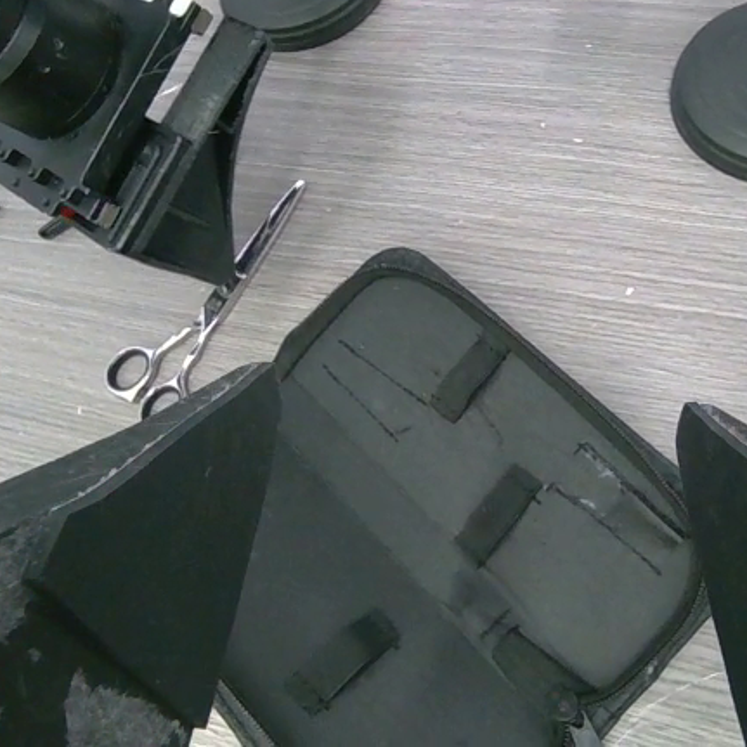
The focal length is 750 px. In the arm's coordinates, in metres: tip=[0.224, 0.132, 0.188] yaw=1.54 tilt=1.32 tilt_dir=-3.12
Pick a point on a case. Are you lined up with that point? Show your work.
Case: pixel (474, 595)
Where the gripper would land if lowered straight down: (552, 551)
Gap right in the image ≈ -0.034 m
Gap up in the image ≈ -0.015 m
Image right, in the arm's axes = (cos(yaw), sin(yaw)) = (cos(1.54), sin(1.54)) = (0.031, 1.000)
Image up, in the arm's axes = (-sin(yaw), cos(yaw)) = (-1.000, 0.031)
Move = gap right * image right + gap up * image up = -0.034 * (0.031, 1.000) + (-0.015) * (-1.000, 0.031) = (0.014, -0.034) m
Goal = tip + move = (0.224, 0.132) + (0.014, -0.034) = (0.238, 0.098) m
Distance to move = sqrt(0.014^2 + (-0.034)^2) = 0.037 m
Lined up (within 0.02 m)? 0.037 >= 0.02, so no
